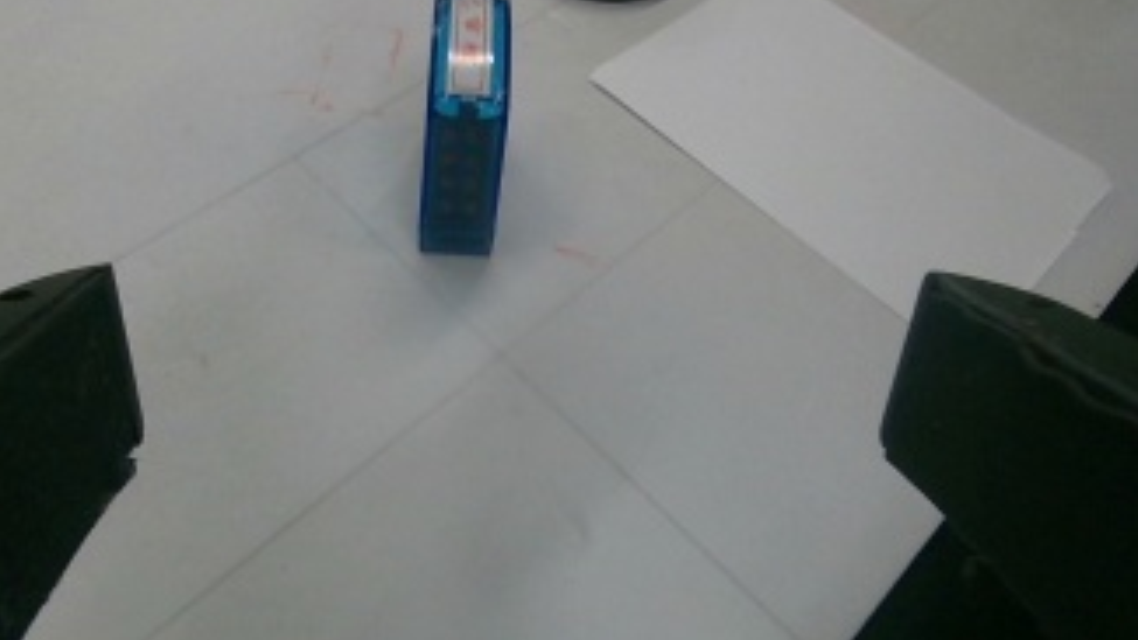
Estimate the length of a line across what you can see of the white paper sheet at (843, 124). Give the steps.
Actual size: about 14.6 cm
Edge pixels: (694, 12), (1041, 272)
Size in pixels = sqrt((1041 - 694)^2 + (272 - 12)^2) = 434 px
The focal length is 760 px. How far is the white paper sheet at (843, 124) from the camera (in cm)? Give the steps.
Distance = focal length * actual size / size in pixels = 760 * 14.6 / 434 = 25.6 cm
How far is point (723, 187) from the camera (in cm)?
24.0
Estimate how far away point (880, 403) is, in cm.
20.7
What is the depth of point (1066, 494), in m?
0.066
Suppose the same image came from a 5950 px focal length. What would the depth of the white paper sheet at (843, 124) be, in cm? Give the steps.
Distance = focal length * actual size / size in pixels = 5950 * 14.6 / 434 = 200.2 cm
